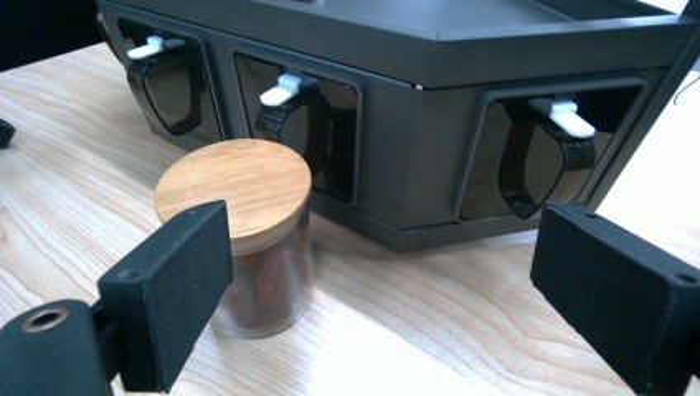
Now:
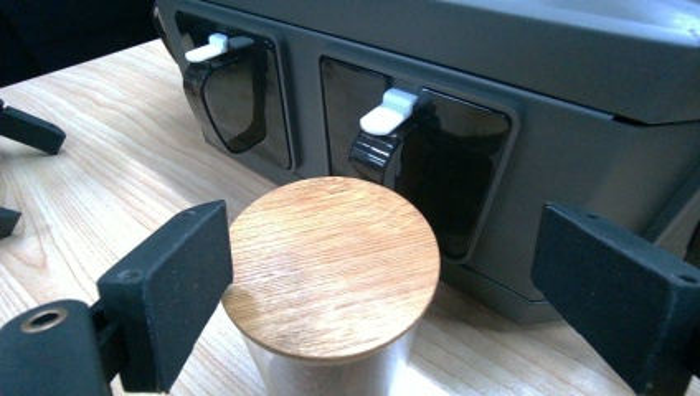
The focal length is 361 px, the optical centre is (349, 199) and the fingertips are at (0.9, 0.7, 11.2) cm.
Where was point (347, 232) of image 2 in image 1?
[250, 171]
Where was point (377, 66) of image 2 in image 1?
[272, 58]
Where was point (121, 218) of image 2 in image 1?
[75, 198]
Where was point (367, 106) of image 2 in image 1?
[267, 88]
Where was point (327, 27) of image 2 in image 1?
[236, 30]
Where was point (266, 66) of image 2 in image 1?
[196, 64]
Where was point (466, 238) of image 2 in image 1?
[350, 187]
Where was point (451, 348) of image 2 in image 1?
[351, 274]
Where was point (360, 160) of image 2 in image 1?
[263, 127]
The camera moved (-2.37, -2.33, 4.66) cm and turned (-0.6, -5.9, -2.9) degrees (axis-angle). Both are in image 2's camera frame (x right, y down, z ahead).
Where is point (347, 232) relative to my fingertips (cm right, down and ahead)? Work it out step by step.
In image 1: (250, 171)
Lens distortion: small
Without the rotation = (250, 171) rotated by (0.6, 5.9, 2.9) degrees = (291, 164)
Parallax in y = 164 - 232 = -68 px
Pixels from centre = 164 - 199 = -35 px
Depth = (focal length * move down - pixels from centre * move ahead) / parallax = (361 * (-2.33) - (-35) * 4.66) / (-68) = (-841.13 - (-163.1)) / (-68) = -678.03 / (-68) = 10.0 cm
Right of the camera = (x - centre x) * depth / focal length = (347 - 349) * 10.0 / 361 = -0.1 cm
Down from the camera = (y - centre y) * depth / focal length = (232 - 199) * 10.0 / 361 = 0.9 cm
From the fingertips = (right, down, depth) - fingertips = (-0.1, 0.9, 10.0) - (0.9, 0.7, 11.2) = (-1.0, 0.2, -1.2) cm
Is that point where the fingertips would close? yes
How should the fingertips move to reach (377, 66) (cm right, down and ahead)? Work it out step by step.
In image 1: (272, 58)
Lens distortion: small
Without the rotation = (272, 58) rotated by (0.6, 5.9, 2.9) degrees = (317, 53)
Parallax in x = 317 - 377 = -60 px
Pixels from centre = 317 - 349 = -32 px
Depth = (focal length * move right - pixels from centre * move ahead) / parallax = (361 * (-2.37) - (-32) * 4.66) / (-60) = (-855.57 - (-149.12)) / (-60) = -706.45 / (-60) = 11.8 cm
Right of the camera = (x - centre x) * depth / focal length = (377 - 349) * 11.8 / 361 = 0.9 cm
Down from the camera = (y - centre y) * depth / focal length = (66 - 199) * 11.8 / 361 = -4.3 cm
From the fingertips = (right, down, depth) - fingertips = (0.9, -4.3, 11.8) - (0.9, 0.7, 11.2) = (0.0, -5.0, 0.6) cm
Is that point where the fingertips would close? no
